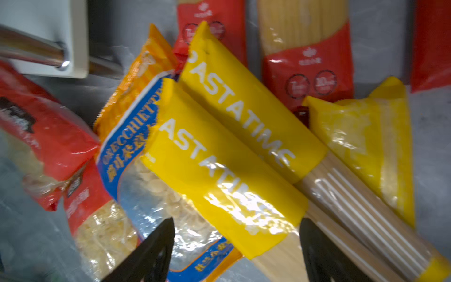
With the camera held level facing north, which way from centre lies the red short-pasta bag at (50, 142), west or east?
west
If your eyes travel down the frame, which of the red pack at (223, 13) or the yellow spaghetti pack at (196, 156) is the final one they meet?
the yellow spaghetti pack
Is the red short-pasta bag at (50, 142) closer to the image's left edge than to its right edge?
yes
